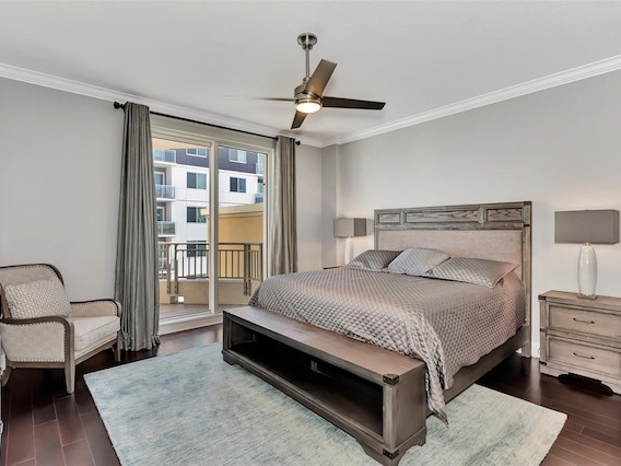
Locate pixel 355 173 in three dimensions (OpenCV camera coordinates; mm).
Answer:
(750, -984, 5636)

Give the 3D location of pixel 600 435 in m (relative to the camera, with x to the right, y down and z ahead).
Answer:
(1.91, 1.33, 2.23)

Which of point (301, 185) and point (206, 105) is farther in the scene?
point (301, 185)

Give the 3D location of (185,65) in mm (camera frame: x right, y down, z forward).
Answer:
(-1195, -1603, 3271)

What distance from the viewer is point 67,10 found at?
2447 mm

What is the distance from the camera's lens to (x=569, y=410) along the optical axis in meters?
2.54

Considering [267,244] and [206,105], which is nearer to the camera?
[206,105]

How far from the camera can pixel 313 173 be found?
603 centimetres

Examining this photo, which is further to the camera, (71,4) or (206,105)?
(206,105)

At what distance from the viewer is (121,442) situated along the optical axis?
2168mm

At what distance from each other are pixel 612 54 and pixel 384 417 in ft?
12.0

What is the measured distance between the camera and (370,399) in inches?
92.7

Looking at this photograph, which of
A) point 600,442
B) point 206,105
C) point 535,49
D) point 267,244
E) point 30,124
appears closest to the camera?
point 600,442

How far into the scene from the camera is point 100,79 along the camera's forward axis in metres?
3.58

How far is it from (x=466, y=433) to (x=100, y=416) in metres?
2.56

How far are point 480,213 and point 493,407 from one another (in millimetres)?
2250

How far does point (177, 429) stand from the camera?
7.57 feet

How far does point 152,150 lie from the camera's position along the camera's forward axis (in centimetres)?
412

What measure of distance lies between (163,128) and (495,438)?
4634 mm

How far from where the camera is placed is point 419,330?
2.24m

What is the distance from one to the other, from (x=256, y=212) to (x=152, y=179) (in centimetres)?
218

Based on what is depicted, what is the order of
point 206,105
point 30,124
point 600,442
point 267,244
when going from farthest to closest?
point 267,244 > point 206,105 > point 30,124 > point 600,442

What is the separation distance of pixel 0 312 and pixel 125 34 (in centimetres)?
252
